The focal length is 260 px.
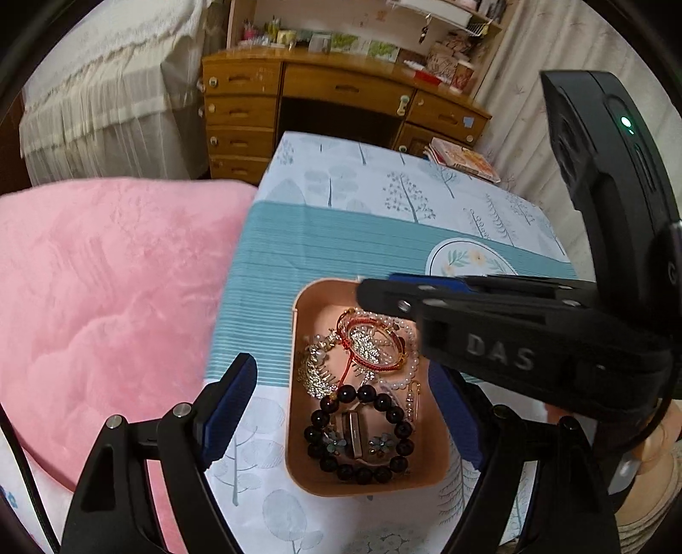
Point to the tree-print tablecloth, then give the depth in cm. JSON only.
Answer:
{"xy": [383, 188], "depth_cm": 38.8}

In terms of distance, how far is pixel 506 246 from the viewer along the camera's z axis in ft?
1.27

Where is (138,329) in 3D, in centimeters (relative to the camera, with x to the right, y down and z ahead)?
(-31.4, 6.3, 31.9)

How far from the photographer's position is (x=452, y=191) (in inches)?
17.10

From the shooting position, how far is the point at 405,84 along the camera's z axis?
2.376 ft

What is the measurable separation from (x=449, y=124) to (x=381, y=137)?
29.6 cm

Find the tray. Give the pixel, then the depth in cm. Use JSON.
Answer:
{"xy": [298, 426], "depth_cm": 18.8}

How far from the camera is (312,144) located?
41.9 cm

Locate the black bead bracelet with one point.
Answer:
(362, 430)

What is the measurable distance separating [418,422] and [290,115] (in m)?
1.11

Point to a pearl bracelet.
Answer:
(411, 366)

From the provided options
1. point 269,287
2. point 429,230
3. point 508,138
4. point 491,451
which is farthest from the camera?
point 508,138

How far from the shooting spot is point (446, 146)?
2.552 feet

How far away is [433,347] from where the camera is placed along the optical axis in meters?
0.07

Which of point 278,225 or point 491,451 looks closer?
point 491,451

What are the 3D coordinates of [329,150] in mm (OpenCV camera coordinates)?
(-17, -245, 417)

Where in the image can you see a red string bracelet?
(371, 340)

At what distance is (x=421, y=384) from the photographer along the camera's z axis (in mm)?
232

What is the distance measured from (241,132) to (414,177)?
2.862 ft

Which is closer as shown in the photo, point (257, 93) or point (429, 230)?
point (429, 230)

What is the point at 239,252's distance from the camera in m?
0.28
